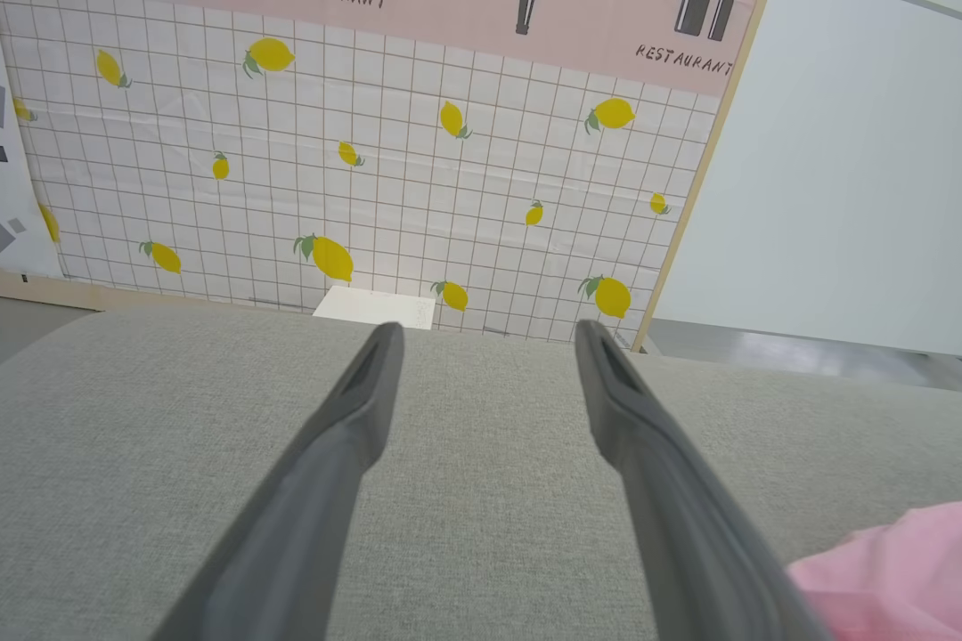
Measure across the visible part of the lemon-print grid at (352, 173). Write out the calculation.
Physical size ~ 122.6 cm
Endpoints: (24, 128), (675, 219)
Size in pixels = sqrt((675 - 24)**2 + (219 - 128)**2) = 657 px
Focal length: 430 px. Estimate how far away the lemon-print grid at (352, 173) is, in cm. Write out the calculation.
Distance from the camera = focal length * physical size / size in pixels = 430 * 122.6 / 657 = 80.2 cm
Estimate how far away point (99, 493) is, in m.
0.215
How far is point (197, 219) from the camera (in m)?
0.835
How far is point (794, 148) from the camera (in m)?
0.941
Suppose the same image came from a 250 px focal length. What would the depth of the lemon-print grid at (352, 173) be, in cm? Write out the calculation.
Distance from the camera = focal length * physical size / size in pixels = 250 * 122.6 / 657 = 46.7 cm
